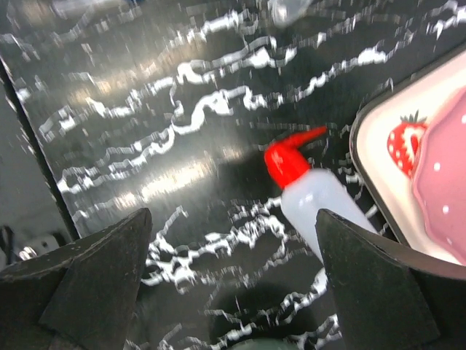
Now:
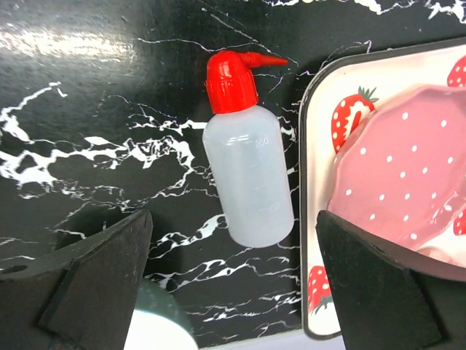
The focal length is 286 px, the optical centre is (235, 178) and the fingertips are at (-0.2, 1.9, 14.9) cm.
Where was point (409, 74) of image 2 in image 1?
[446, 83]
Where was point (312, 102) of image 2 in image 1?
[359, 147]
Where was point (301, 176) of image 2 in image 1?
[383, 212]
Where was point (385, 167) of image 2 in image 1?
out of view
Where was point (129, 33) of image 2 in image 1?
[210, 159]
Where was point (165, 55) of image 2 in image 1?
[237, 162]
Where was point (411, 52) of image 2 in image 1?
[433, 68]
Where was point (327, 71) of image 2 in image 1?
[360, 118]
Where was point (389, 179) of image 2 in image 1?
out of view
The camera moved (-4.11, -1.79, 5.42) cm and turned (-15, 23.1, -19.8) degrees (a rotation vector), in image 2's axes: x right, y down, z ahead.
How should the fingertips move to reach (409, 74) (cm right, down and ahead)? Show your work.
Same point in image 1: (446, 83)
Lens distortion: small
Corrected for the turn = (446, 83) rotated by (15, -23.1, 19.8) degrees = (342, 74)
Disparity in x = 342 - 409 = -67 px
Pixels from centre = 342 - 235 = 107 px
Depth = (focal length * move right - pixels from centre * move ahead) / disparity = (286 * (-4.11) - 107 * 5.42) / (-67) = (-1175.46 - 579.94) / (-67) = -1755.4 / (-67) = 26.2 cm
Right of the camera: about 16.1 cm
Down from the camera: about -9.7 cm
From the fingertips = (right, down, depth) - fingertips = (16.1, -9.7, 26.2) - (-0.2, 1.9, 14.9) = (16.3, -11.6, 11.3) cm
Between the fingers? no
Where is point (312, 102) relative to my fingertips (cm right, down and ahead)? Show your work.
Same point in image 1: (359, 147)
Lens distortion: small
Corrected for the turn = (359, 147) rotated by (15, -23.1, 19.8) degrees = (256, 98)
Disparity in x = 256 - 312 = -56 px
Pixels from centre = 256 - 235 = 21 px
Depth = (focal length * move right - pixels from centre * move ahead) / disparity = (286 * (-4.11) - 21 * 5.42) / (-56) = (-1175.46 - 113.82) / (-56) = -1289.28 / (-56) = 23.0 cm
Right of the camera = (x - centre x) * depth / focal length = (312 - 235) * 23.0 / 286 = 6.2 cm
Down from the camera = (y - centre y) * depth / focal length = (102 - 178) * 23.0 / 286 = -6.1 cm
From the fingertips = (right, down, depth) - fingertips = (6.2, -6.1, 23.0) - (-0.2, 1.9, 14.9) = (6.4, -8.0, 8.1) cm
Between the fingers? no
